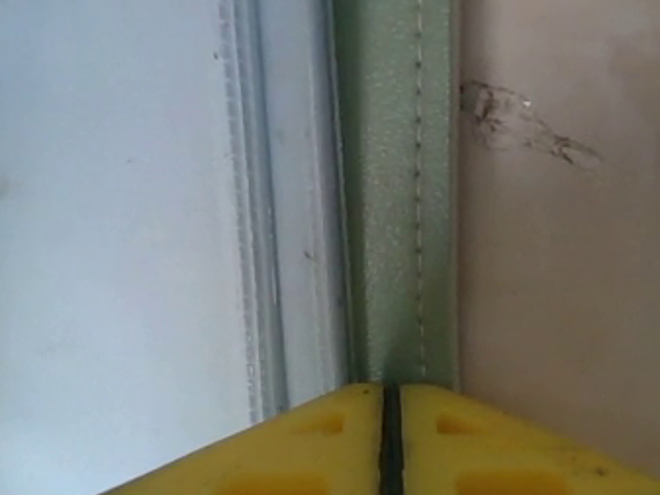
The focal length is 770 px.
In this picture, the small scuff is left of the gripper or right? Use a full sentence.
Relative to the end effector, the small scuff falls on the right.
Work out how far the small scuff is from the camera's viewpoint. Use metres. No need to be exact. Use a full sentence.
The small scuff lies at roughly 0.08 metres from the camera.
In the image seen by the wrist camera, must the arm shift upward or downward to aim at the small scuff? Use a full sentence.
To line up on the small scuff, the camera view shows the gripper should go up.
